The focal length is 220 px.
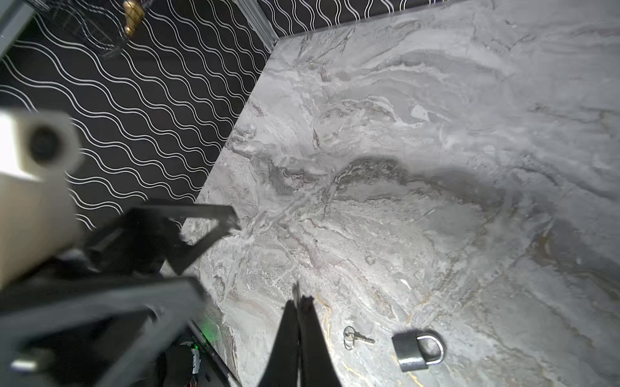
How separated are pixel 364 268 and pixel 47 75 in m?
0.618

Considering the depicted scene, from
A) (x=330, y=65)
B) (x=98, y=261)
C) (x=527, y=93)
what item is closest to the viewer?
(x=98, y=261)

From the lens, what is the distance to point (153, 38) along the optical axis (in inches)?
19.24

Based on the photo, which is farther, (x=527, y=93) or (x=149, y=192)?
(x=149, y=192)

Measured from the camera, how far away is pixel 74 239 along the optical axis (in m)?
0.139

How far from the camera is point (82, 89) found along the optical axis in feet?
1.380

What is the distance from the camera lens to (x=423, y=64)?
37.9 centimetres

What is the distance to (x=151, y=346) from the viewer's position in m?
0.099

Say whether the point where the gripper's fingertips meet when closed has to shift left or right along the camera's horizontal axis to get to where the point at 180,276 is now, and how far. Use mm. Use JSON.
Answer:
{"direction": "left", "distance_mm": 54}

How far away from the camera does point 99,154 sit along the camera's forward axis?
0.460m

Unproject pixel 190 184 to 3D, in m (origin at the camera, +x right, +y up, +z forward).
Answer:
(-0.313, 0.009, 0.625)

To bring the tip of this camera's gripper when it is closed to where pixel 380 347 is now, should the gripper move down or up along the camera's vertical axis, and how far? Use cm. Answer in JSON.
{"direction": "down", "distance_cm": 13.4}

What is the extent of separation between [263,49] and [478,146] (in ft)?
2.200

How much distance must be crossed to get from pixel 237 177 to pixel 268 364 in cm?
49.1

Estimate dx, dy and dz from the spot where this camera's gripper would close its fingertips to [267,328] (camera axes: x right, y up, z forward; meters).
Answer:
(-0.051, -0.161, 0.256)

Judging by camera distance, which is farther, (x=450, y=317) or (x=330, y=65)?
(x=330, y=65)

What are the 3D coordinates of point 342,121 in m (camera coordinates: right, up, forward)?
(0.084, 0.122, 0.424)

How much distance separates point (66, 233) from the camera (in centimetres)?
13.3

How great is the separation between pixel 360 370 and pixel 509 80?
1.363 ft

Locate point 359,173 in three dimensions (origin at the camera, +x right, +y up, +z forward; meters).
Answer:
(0.102, 0.022, 0.365)

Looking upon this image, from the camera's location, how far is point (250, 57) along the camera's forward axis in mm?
687

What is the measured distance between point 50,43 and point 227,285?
0.511 meters

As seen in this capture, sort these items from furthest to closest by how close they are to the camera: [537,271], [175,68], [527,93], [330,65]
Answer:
[175,68], [330,65], [527,93], [537,271]

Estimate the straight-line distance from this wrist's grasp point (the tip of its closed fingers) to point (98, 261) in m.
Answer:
0.129

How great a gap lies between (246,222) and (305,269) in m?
0.170

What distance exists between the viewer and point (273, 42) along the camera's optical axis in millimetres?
710

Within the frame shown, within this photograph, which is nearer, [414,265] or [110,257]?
[110,257]
